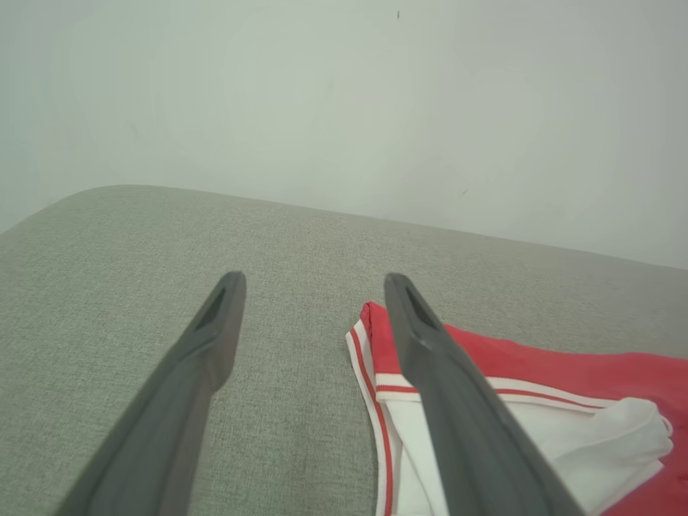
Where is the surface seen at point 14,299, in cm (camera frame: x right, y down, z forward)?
(-24.4, 3.1, 22.5)

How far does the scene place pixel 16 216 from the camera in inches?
24.12

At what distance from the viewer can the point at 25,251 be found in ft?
0.912

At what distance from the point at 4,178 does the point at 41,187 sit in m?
0.073

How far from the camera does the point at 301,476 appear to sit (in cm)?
17.0

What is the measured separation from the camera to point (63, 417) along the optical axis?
0.544 ft

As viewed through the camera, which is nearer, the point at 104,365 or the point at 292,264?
the point at 104,365

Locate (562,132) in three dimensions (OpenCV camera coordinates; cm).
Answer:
(35.5, -20.4, 60.6)

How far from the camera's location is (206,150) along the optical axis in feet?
1.907

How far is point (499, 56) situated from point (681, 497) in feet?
1.834

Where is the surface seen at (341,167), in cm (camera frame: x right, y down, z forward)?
(-0.5, -15.6, 61.1)

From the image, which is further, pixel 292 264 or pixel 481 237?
pixel 481 237

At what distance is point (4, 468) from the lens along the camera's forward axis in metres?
0.140

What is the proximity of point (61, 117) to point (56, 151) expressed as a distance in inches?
2.55

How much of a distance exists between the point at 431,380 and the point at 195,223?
0.338m

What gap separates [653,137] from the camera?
61.8 centimetres

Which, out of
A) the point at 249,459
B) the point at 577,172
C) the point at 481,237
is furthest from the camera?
the point at 577,172

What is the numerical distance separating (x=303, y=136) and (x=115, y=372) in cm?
48.0

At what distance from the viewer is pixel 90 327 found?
0.706ft

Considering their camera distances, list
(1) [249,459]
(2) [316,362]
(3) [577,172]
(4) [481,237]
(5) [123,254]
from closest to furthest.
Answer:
(1) [249,459]
(2) [316,362]
(5) [123,254]
(4) [481,237]
(3) [577,172]

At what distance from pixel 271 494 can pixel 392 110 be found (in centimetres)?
55.3

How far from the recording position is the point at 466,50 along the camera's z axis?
0.539 meters

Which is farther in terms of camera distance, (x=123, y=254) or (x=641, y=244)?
(x=641, y=244)
